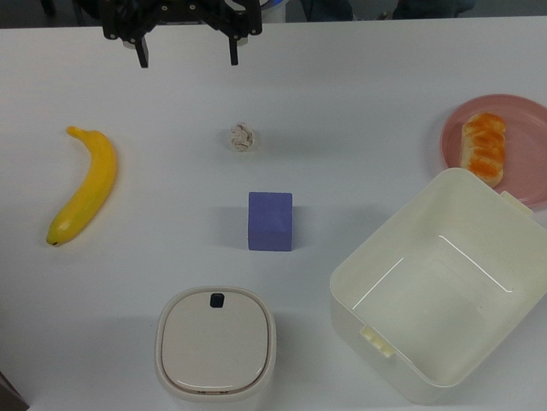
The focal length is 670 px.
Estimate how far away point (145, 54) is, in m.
0.690
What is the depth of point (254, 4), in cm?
61.9
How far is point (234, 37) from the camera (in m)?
0.656
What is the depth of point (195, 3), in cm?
60.8
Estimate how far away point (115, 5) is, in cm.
61.1
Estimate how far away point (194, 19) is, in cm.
63.3
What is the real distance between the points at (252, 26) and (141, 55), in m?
0.118
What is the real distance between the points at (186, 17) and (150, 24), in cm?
3.4
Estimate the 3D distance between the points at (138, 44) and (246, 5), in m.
0.118
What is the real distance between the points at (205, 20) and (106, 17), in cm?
9.2
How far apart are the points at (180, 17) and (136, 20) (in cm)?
5.5
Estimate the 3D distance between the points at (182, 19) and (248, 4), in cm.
6.5
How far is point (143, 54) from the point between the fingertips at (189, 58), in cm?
4.8
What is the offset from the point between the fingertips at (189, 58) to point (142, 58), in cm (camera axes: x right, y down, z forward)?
-4.4, 0.6, -2.0
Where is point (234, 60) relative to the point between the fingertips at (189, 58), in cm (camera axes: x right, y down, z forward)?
4.8, 0.5, -1.1
